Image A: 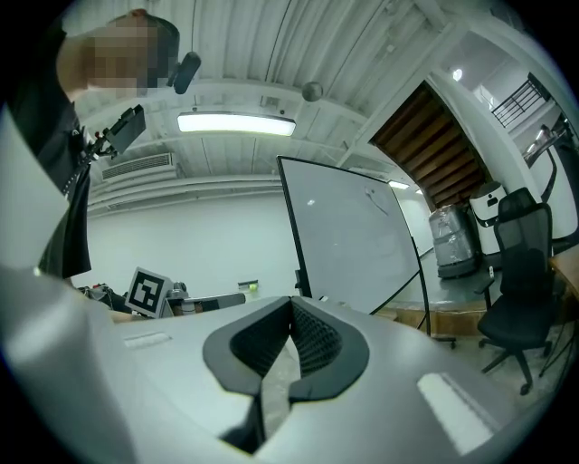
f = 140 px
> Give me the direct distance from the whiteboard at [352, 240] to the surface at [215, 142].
My estimate is 2.09 metres.
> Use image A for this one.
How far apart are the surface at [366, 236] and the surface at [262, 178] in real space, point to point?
They're about 1.82 metres apart.
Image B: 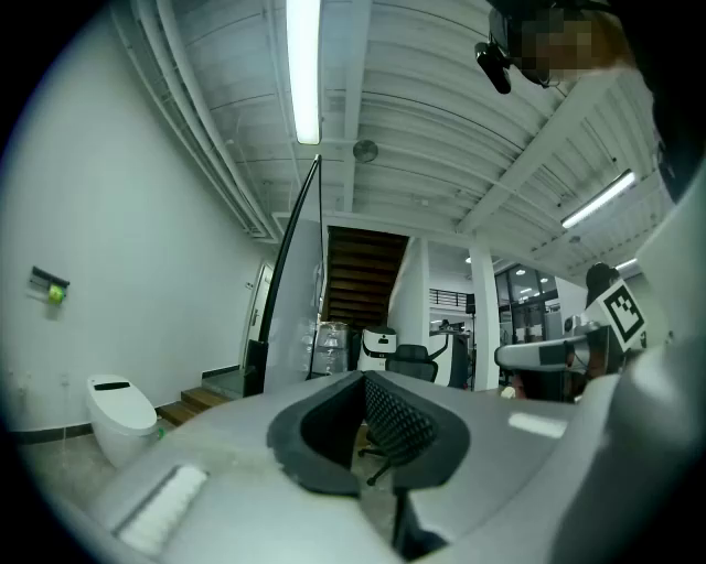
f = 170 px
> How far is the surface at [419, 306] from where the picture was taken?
Depth: 2.23 metres.
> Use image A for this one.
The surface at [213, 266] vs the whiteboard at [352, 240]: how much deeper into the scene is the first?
It's 1.26 metres deeper.
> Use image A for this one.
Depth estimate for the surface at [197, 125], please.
The camera is 0.98 metres from the surface at [197, 125].
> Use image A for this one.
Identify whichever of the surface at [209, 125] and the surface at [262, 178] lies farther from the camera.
The surface at [262, 178] is deeper.
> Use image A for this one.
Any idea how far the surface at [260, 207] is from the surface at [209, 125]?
roughly 1.59 metres
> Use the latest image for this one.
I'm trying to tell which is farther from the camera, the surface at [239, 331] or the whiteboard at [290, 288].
My answer is the surface at [239, 331].
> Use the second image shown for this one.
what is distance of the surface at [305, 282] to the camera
It's 0.67 metres away.
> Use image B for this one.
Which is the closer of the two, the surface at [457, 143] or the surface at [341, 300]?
Pretty sure it's the surface at [457, 143].
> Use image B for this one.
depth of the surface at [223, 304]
2.09 metres.
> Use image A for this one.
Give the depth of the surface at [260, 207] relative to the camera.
It's about 2.49 metres away.
